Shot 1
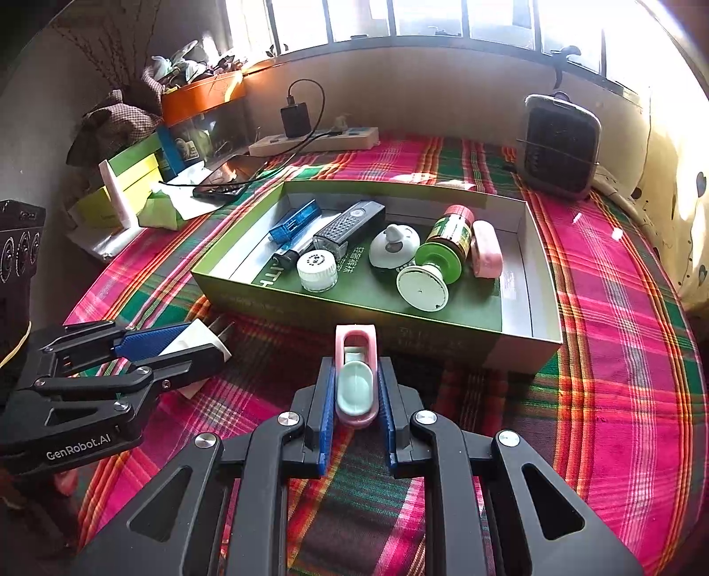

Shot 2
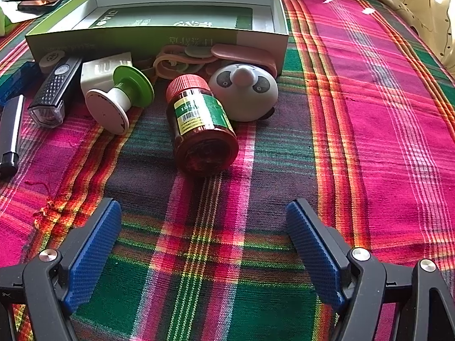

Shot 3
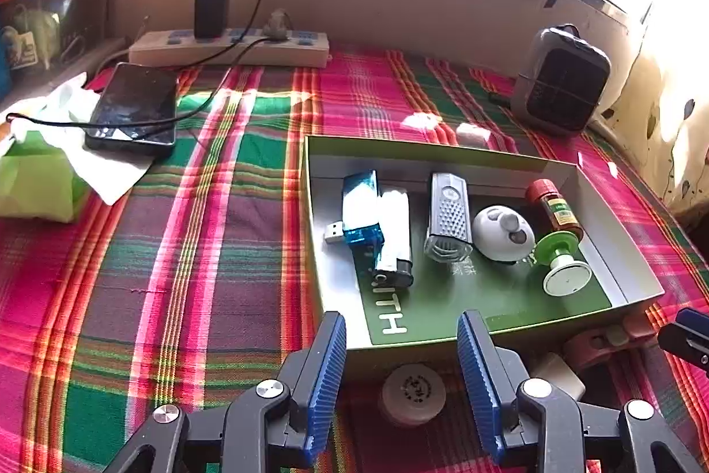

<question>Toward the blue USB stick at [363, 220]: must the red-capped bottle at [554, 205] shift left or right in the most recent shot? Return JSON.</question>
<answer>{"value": "left"}</answer>
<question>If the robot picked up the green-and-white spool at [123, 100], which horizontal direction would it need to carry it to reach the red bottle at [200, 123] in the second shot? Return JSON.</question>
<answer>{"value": "right"}</answer>
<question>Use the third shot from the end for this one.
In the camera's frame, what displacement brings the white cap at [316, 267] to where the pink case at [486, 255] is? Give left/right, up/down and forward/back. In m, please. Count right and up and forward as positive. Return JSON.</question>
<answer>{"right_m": 0.118, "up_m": 0.009, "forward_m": -0.013}</answer>
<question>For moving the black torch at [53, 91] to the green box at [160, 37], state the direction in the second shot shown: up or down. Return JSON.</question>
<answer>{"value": "up"}</answer>
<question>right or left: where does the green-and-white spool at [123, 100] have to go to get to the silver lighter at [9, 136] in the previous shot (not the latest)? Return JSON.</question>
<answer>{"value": "left"}</answer>
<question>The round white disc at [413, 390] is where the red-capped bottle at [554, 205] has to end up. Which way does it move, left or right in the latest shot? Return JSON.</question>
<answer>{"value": "left"}</answer>
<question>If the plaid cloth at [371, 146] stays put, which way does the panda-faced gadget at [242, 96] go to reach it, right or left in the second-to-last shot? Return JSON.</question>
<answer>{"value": "right"}</answer>
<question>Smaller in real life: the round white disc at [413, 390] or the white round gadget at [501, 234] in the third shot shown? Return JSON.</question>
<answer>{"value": "round white disc"}</answer>
